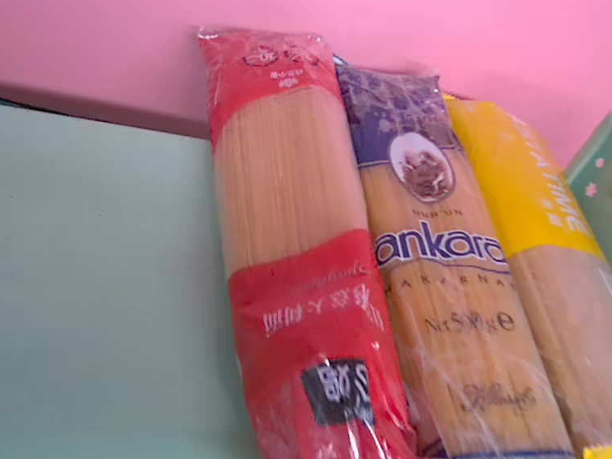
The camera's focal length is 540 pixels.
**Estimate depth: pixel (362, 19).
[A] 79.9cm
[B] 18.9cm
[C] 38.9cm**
C

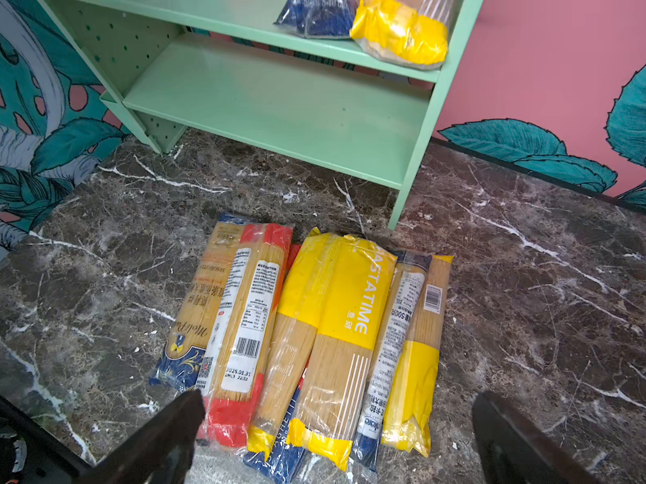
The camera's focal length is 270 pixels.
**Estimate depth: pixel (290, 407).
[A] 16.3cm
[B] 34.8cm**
B

